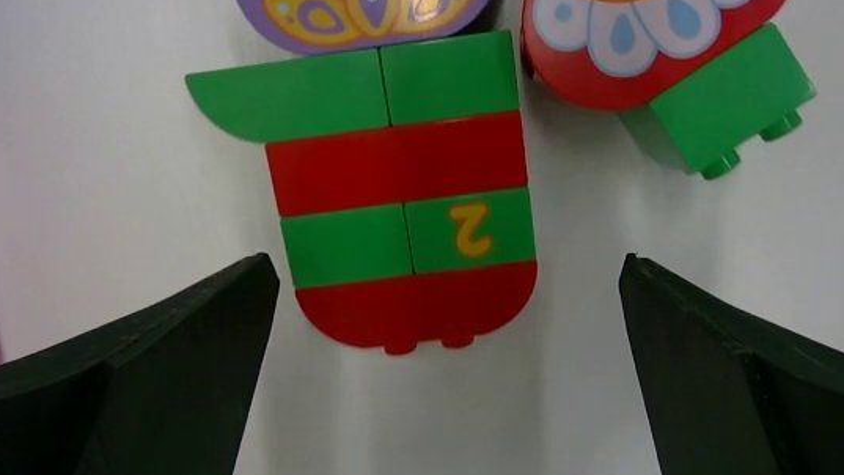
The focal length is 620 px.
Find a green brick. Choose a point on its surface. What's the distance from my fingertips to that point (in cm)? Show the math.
Where the fingertips would meet: at (446, 273), depth ≈ 14.9 cm
Green brick: at (456, 77), depth ≈ 14.8 cm
Forward = object depth − fingertip depth = 14.8 − 14.9 = -0.1 cm
Right of the fingertips ≈ 0.2 cm
Down from the fingertips ≈ -4.7 cm
Distance = √(forward² + right² + down²) = √((-0.1)² + 0.2² + (-4.7)²) = 4.7 cm
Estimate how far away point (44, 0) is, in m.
0.173
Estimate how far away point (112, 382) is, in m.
0.083
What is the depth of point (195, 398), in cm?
10.8
